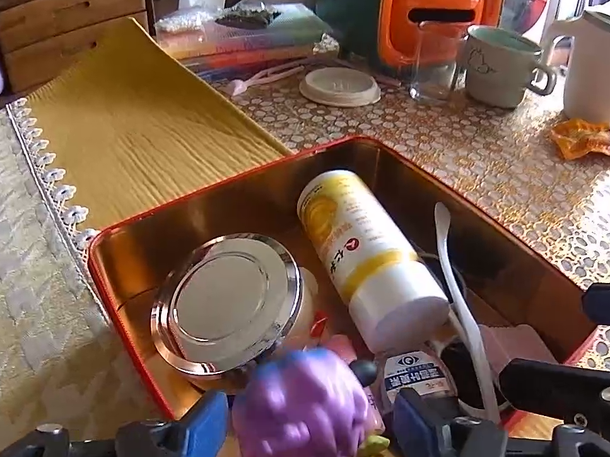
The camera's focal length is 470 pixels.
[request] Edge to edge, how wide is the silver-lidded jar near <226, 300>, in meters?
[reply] I'd estimate 0.076 m.
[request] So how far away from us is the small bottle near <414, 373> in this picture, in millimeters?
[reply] Roughly 208 mm.
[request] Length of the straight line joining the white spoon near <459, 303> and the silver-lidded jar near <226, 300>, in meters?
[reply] About 0.107 m, straight-line.
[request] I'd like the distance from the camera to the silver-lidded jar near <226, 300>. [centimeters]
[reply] It's 21.2 cm away.
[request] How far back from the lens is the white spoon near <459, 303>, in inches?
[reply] That's 8.3 in.
